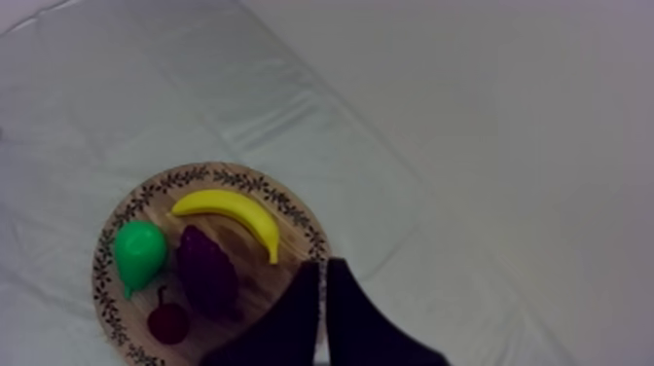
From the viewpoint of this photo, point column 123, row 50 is 54.1 centimetres away.
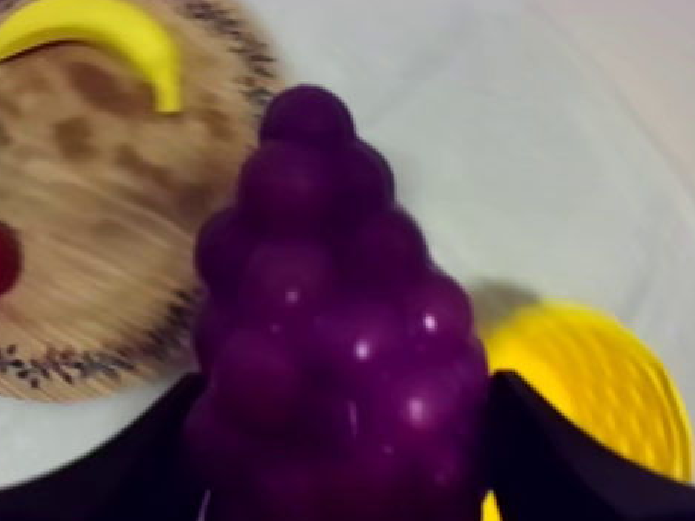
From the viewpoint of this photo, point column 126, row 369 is 31.7 centimetres away.
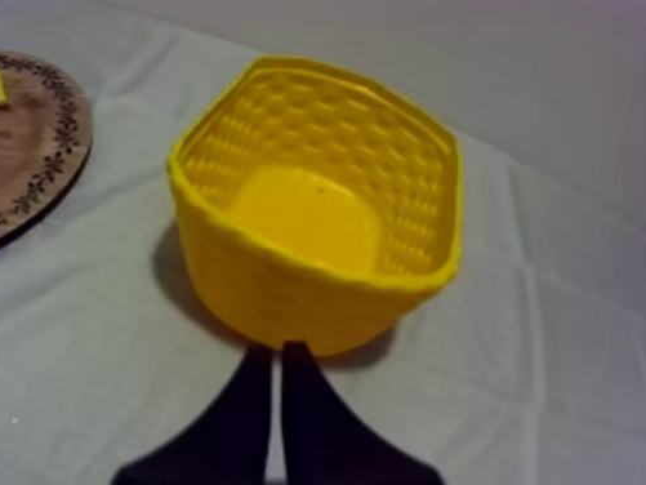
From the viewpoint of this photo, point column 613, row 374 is 43.1 centimetres away.
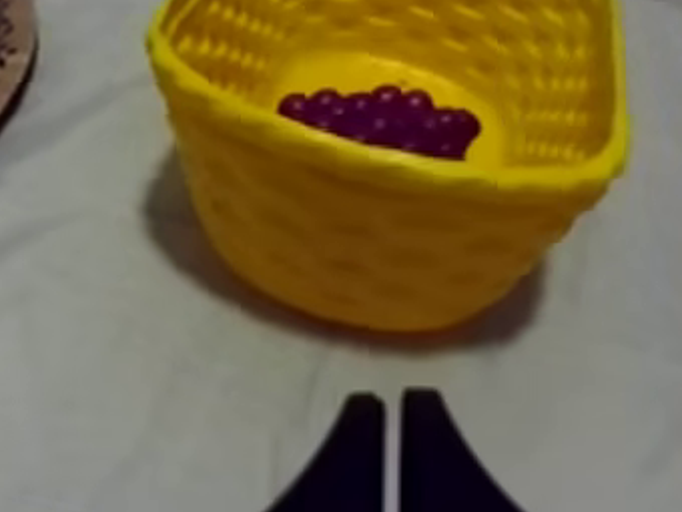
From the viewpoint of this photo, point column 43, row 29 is 42.4 centimetres away.
